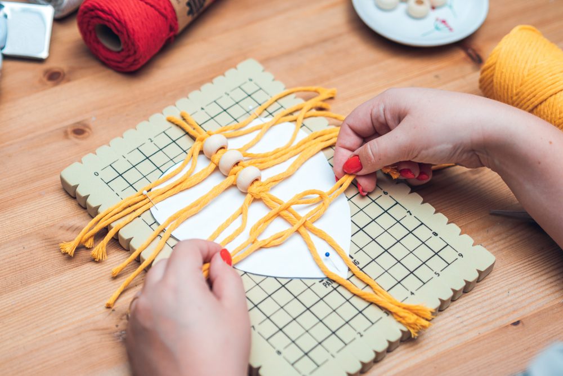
Operator: What length does the knotted yarn at column 254, row 194 have? Measure in centimetres. A rough figure will do. Answer in JSON.
Robot: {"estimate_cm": 28}
Operator: What's the length of the vector from the knotted yarn at column 254, row 194 to the metal scissors at column 514, row 215? Measure in centimetres. A rough figure will do. Answer in JSON.
Robot: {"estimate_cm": 20}
Operator: How far away does the metal scissors sit from the point where this was shot? Measure in centimetres. A rough figure will do. Answer in JSON.
Robot: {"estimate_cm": 63}
